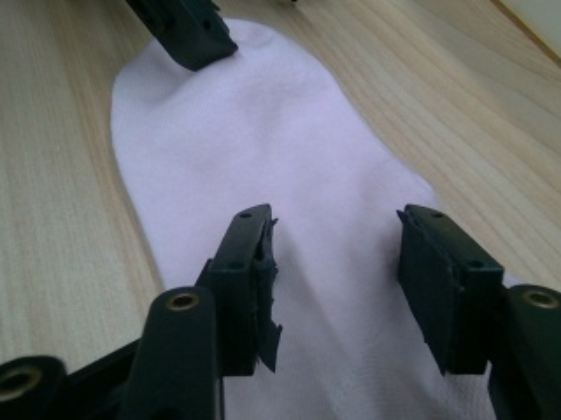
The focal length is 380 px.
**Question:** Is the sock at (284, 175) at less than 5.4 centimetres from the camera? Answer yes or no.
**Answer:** No

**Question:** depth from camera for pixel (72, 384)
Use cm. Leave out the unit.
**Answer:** 5.7

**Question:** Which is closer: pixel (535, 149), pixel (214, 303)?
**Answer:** pixel (214, 303)

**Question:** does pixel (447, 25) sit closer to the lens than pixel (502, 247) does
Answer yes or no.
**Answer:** No

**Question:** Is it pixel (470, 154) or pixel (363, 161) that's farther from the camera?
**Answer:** pixel (470, 154)

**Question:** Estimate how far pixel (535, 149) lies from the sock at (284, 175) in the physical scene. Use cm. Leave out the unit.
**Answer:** 9.7

